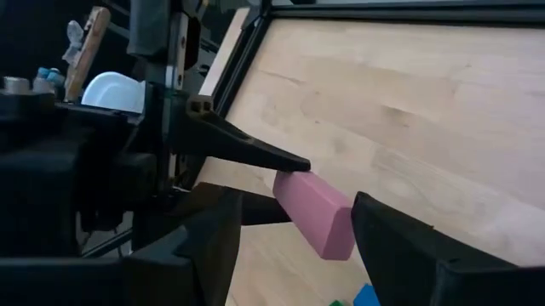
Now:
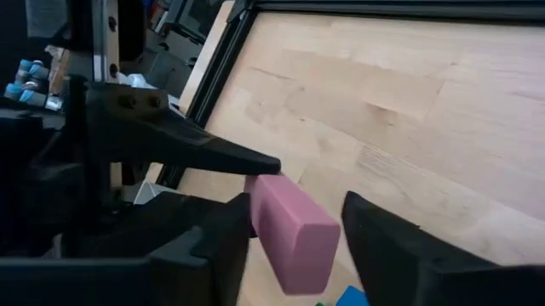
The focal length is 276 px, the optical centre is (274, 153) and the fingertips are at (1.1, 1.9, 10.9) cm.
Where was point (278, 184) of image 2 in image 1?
[311, 179]
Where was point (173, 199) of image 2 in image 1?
[212, 188]
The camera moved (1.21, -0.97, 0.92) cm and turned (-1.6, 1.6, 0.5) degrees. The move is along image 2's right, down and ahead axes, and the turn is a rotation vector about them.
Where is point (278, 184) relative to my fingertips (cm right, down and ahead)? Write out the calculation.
Match in image 1: (311, 179)
Lens distortion: small
With the camera's turn undone = (311, 179) rotated by (1.6, -1.6, -0.5) degrees = (303, 171)
Shift in x = 303 - 278 = 25 px
Pixels from centre = 303 - 274 = 29 px
Depth = (focal length * move right - pixels from centre * move ahead) / shift = (276 * 1.21 - 29 * 0.92) / 25 = (333.96 - 26.68) / 25 = 307.28 / 25 = 12.3 cm
Right of the camera = (x - centre x) * depth / focal length = (278 - 274) * 12.3 / 276 = 0.2 cm
Down from the camera = (y - centre y) * depth / focal length = (184 - 153) * 12.3 / 276 = 1.4 cm
Offset = (right, down, depth) - fingertips = (0.2, 1.4, 12.3) - (1.1, 1.9, 10.9) = (-0.9, -0.5, 1.4) cm
Between the fingers? maybe
